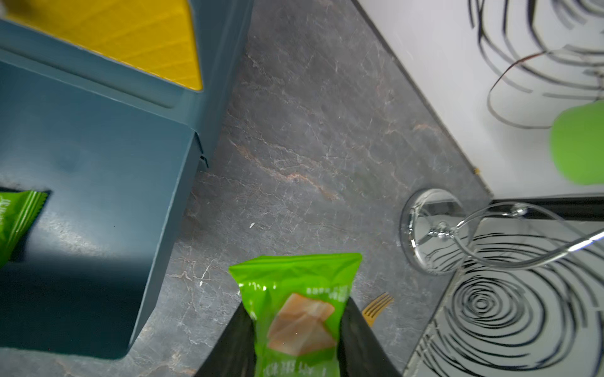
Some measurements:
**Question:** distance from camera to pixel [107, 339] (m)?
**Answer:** Roughly 0.134 m from the viewpoint.

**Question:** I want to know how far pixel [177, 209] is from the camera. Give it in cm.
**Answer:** Close to 16.6 cm.

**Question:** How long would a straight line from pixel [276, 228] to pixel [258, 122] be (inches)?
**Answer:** Close to 5.7 in.

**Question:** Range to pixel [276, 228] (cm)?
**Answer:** I'd estimate 30.1 cm.

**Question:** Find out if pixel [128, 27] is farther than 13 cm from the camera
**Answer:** no

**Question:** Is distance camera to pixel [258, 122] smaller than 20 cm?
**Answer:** no

